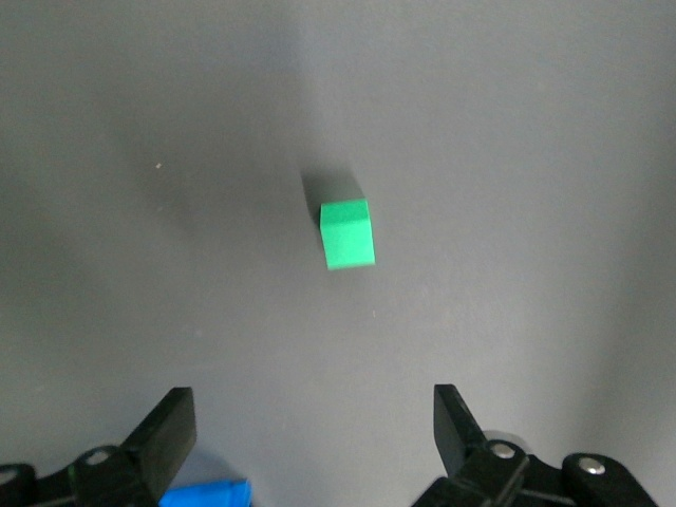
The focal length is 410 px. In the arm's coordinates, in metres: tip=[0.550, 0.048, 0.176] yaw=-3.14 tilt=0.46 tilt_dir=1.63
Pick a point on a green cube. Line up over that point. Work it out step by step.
Green cube: pixel (345, 219)
Spot straight below the gripper: (319, 236)
Gap right in the picture ≈ 0.019 m
Gap up in the picture ≈ 0.010 m
Picture right, in the arm's axes = (cos(yaw), sin(yaw)) = (cos(-3.14), sin(-3.14)) = (-1.000, -0.002)
Picture up, in the arm's axes = (-sin(yaw), cos(yaw)) = (0.002, -1.000)
Move = gap right × picture right + gap up × picture up = 0.019 × (-1.000, -0.002) + 0.010 × (0.002, -1.000) = (-0.019, -0.010) m
Target = tip + move = (0.550, 0.048) + (-0.019, -0.010) = (0.531, 0.038) m
Distance to move = √((-0.019)² + (-0.010)²) = 0.021 m
Already lined up (within 0.02 m)? 0.021 ≥ 0.02, so no
